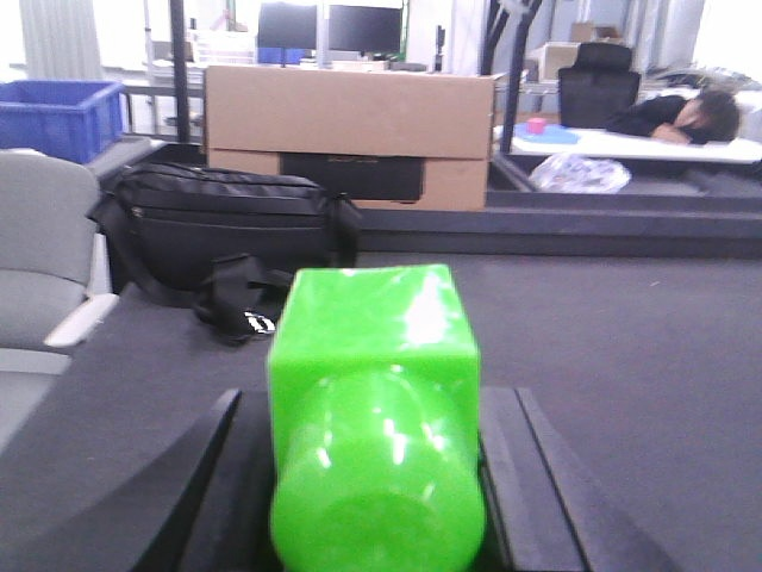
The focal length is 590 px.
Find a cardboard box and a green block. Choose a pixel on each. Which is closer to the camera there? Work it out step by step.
Cardboard box: pixel (372, 128), depth ≈ 90.9 cm
Green block: pixel (374, 360), depth ≈ 8.5 cm
Depths: 8.5 < 90.9
Answer: green block
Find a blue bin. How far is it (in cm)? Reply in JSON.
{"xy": [67, 119], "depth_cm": 135.1}
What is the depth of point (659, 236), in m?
0.98
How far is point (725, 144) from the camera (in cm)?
227.7
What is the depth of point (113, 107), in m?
1.57
